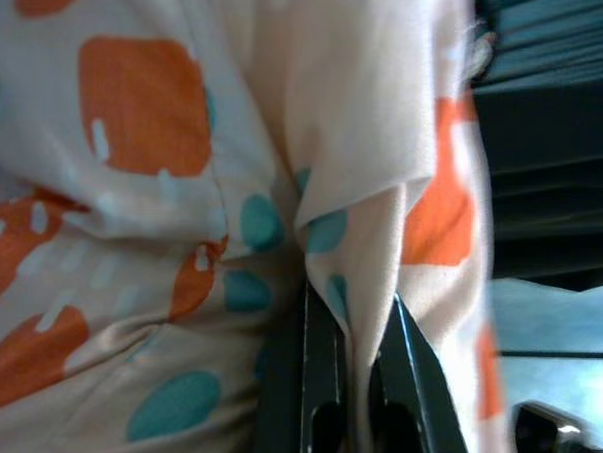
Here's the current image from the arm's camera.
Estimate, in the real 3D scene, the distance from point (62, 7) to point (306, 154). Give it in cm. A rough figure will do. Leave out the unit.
5
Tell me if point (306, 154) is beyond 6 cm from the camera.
Yes
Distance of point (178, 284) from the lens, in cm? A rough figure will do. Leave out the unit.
9
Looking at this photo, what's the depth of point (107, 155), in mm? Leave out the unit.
85
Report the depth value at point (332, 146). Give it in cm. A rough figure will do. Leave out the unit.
8
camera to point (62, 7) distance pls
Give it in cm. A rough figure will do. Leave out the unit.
8
